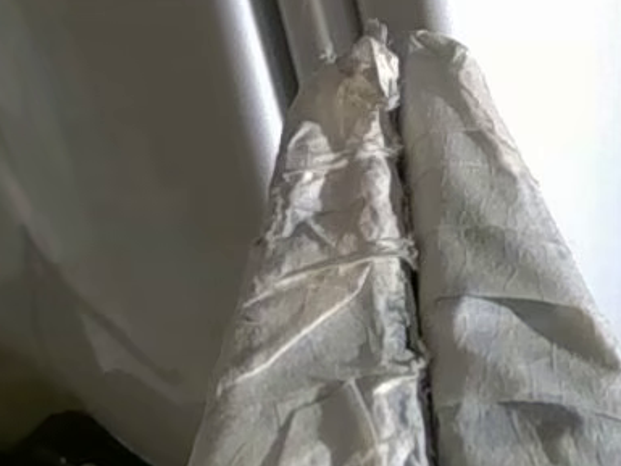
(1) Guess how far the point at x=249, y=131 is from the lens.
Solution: About 231 mm.
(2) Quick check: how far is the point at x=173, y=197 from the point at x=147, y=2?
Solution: About 55 mm.
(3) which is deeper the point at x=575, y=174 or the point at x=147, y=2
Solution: The point at x=575, y=174.
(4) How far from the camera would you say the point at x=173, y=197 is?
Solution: About 262 mm.
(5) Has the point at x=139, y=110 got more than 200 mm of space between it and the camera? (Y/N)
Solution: Y.
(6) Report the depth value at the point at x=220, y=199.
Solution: About 250 mm.
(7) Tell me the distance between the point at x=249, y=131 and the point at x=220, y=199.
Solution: About 25 mm.
